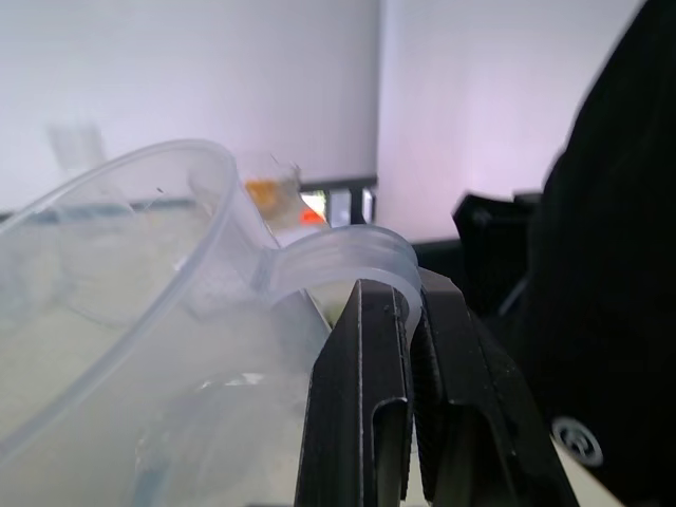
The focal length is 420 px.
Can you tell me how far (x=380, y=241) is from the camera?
0.085m

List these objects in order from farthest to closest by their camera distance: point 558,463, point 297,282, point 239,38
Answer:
point 239,38, point 297,282, point 558,463

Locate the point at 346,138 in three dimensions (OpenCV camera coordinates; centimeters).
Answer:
(2.9, -25.3, 91.9)

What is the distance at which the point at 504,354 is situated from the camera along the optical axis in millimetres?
66

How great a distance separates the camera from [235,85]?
0.807 meters

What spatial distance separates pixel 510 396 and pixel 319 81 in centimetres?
88.1

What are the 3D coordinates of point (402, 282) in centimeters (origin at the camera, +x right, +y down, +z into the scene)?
(1.3, 0.5, 7.6)

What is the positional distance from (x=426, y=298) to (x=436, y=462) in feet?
0.087

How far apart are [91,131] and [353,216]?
22.31 inches

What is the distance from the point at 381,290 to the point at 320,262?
0.015 metres

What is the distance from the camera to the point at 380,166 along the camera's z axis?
0.969 meters

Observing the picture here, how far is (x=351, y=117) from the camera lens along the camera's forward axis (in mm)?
904

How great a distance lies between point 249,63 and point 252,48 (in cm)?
2.9

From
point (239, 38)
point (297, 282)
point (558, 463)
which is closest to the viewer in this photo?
point (558, 463)

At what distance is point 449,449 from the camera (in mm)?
61

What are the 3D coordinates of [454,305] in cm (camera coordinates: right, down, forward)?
(2.1, 0.9, 7.3)

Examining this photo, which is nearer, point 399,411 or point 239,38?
point 399,411

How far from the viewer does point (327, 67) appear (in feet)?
2.789

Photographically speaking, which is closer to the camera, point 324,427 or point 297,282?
point 324,427

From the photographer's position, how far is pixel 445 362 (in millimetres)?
63

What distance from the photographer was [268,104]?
83.9 cm

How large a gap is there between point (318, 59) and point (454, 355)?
87.7 centimetres

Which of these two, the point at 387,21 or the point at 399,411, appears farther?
the point at 387,21
